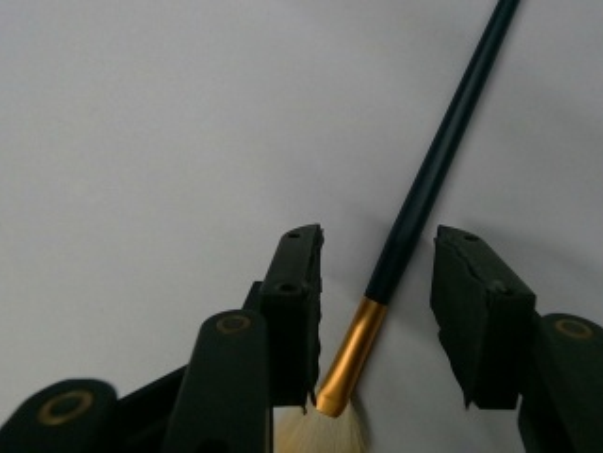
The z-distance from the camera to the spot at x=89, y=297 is 15.2 cm.
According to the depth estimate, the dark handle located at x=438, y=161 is 11.3 cm from the camera.
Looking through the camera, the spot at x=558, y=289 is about 10.3 cm away.
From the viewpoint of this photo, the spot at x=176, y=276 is 14.1 cm away.
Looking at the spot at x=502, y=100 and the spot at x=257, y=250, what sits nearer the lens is the spot at x=502, y=100.
